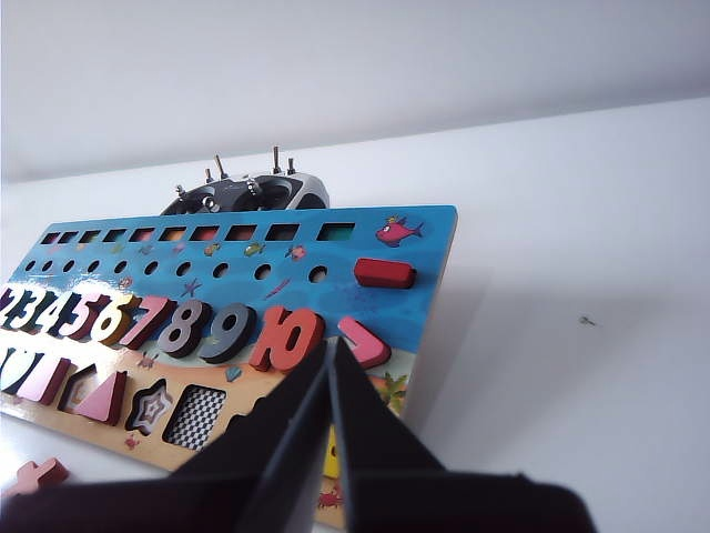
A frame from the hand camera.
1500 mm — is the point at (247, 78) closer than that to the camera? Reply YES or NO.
YES
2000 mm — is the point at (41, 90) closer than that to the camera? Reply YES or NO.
YES
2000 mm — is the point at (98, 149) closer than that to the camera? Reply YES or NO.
YES
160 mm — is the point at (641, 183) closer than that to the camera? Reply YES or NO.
NO
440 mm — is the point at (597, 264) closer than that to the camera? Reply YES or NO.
YES
